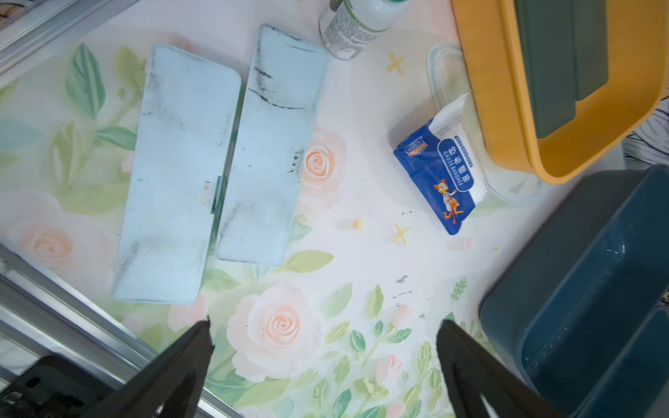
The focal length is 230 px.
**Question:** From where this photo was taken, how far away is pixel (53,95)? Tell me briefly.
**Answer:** About 176 millimetres.

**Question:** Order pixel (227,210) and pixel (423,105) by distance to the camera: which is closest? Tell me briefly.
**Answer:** It looks like pixel (227,210) is nearer.

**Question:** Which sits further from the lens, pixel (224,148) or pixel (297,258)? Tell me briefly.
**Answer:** Probably pixel (297,258).

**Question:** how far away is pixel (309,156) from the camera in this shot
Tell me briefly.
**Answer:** It's roughly 242 millimetres from the lens.

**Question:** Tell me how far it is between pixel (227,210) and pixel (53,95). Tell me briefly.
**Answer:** Somewhere around 147 millimetres.

